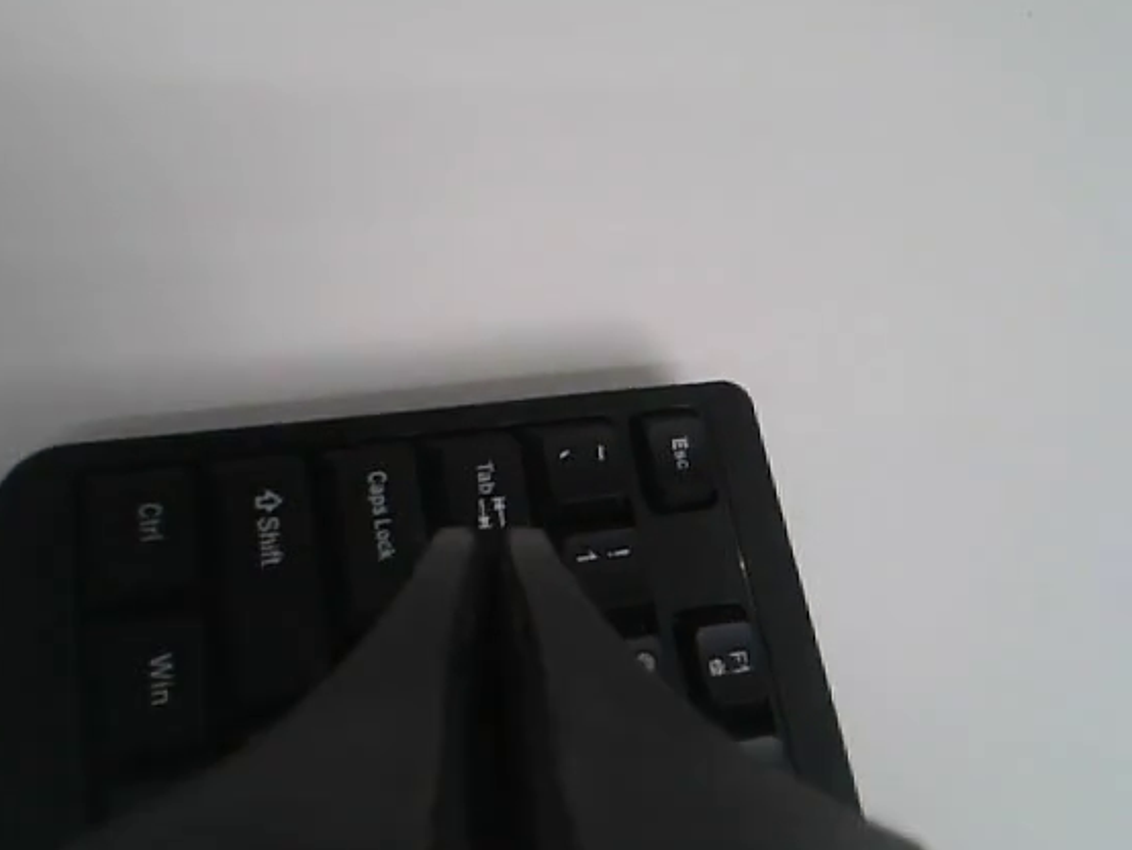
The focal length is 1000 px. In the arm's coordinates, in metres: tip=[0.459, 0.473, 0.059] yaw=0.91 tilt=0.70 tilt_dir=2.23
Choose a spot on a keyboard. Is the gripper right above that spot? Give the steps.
Keyboard: pixel (176, 583)
Where the gripper would land: (399, 673)
Gap right in the image ≈ -0.040 m
Gap up in the image ≈ 0.012 m
Image right, in the arm's axes = (cos(yaw), sin(yaw)) = (cos(0.91), sin(0.91)) = (0.614, 0.790)
Image up, in the arm's axes = (-sin(yaw), cos(yaw)) = (-0.790, 0.614)
Move = gap right × image right + gap up × image up = -0.040 × (0.614, 0.790) + 0.012 × (-0.790, 0.614) = (-0.034, -0.024) m
Target = tip + move = (0.459, 0.473) + (-0.034, -0.024) = (0.425, 0.449) m
Distance to move = √((-0.034)² + (-0.024)²) = 0.042 m
Lined up (within 0.02 m)? 0.042 ≥ 0.02, so no
